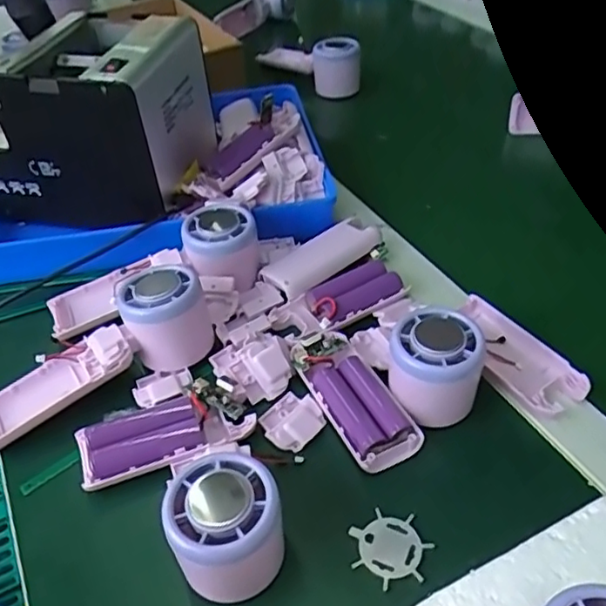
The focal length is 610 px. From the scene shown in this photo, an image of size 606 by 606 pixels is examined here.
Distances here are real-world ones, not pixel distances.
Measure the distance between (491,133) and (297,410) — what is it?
411 millimetres

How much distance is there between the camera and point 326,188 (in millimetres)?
519

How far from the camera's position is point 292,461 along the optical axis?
0.369 metres

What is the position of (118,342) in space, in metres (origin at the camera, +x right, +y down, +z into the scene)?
(-0.119, 0.026, 0.396)

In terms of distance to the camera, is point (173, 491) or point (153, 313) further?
point (153, 313)

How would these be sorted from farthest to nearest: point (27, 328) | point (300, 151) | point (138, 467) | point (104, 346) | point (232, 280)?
point (300, 151), point (27, 328), point (232, 280), point (104, 346), point (138, 467)

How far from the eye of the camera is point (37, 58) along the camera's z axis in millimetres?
453

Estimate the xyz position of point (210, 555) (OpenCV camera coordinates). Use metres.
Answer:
(-0.042, 0.115, 0.279)

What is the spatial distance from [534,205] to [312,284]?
366mm

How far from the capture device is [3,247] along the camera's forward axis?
1.577 feet

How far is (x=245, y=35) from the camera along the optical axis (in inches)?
34.58

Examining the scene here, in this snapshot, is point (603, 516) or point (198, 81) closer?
point (603, 516)

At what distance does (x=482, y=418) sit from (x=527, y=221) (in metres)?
0.396

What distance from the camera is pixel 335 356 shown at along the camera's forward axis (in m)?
0.404

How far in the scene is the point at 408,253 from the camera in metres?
0.505

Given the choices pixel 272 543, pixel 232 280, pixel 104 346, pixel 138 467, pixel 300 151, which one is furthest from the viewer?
pixel 300 151

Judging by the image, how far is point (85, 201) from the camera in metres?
0.518

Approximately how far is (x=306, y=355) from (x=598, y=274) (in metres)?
0.506

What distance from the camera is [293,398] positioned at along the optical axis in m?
0.395

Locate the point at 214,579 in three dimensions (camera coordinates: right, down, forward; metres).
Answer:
(-0.042, 0.132, 0.293)

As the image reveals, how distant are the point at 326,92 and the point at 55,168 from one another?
361 millimetres

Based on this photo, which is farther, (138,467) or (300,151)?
(300,151)

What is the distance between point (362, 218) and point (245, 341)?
0.170 metres
